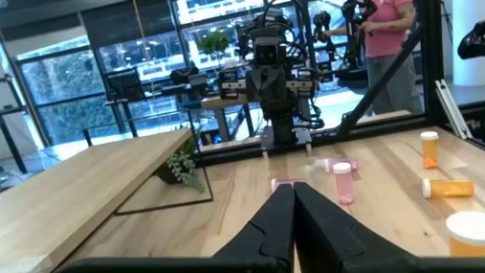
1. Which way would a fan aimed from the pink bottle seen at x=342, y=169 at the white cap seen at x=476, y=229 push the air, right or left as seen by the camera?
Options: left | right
right
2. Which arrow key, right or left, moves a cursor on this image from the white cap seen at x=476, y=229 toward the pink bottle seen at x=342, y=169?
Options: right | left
left
